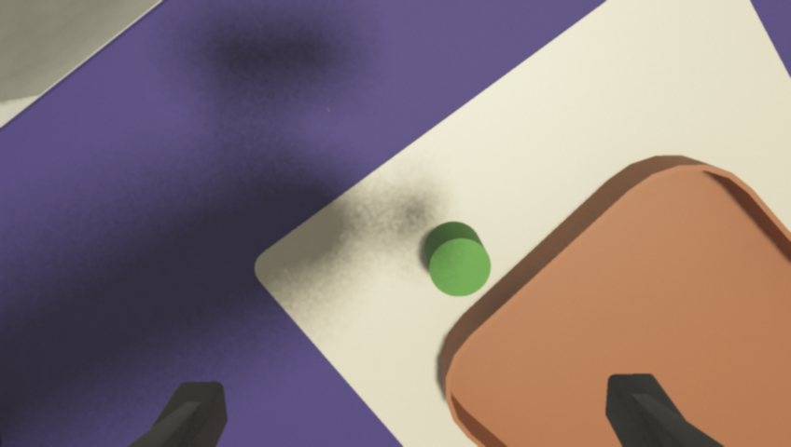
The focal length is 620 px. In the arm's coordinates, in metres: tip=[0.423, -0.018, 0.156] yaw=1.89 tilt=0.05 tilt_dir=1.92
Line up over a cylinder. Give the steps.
Cylinder: pixel (456, 259)
Going straight down, the gripper lands at: (389, 182)
Error right in the image ≈ 0.030 m
Error up in the image ≈ -0.032 m
Image right, in the arm's axes = (cos(yaw), sin(yaw)) = (cos(1.89), sin(1.89)) = (-0.314, 0.949)
Image up, in the arm's axes = (-sin(yaw), cos(yaw)) = (-0.949, -0.314)
Move = error right × image right + error up × image up = 0.030 × (-0.314, 0.949) + (-0.032) × (-0.949, -0.314) = (0.021, 0.039) m
Target = tip + move = (0.423, -0.018) + (0.021, 0.039) = (0.444, 0.021) m
Distance to move = √(0.021² + 0.039²) = 0.044 m
Lined up already (within 0.02 m)? 0.044 ≥ 0.02, so no
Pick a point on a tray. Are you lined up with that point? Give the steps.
Tray: pixel (634, 310)
Going straight down, the gripper lands at: (389, 182)
Error right in the image ≈ 0.129 m
Error up in the image ≈ -0.074 m
Image right, in the arm's axes = (cos(yaw), sin(yaw)) = (cos(1.89), sin(1.89)) = (-0.314, 0.949)
Image up, in the arm's axes = (-sin(yaw), cos(yaw)) = (-0.949, -0.314)
Move = error right × image right + error up × image up = 0.129 × (-0.314, 0.949) + (-0.074) × (-0.949, -0.314) = (0.030, 0.146) m
Target = tip + move = (0.423, -0.018) + (0.030, 0.146) = (0.453, 0.128) m
Distance to move = √(0.030² + 0.146²) = 0.149 m
Lined up (within 0.02 m)? 0.149 ≥ 0.02, so no
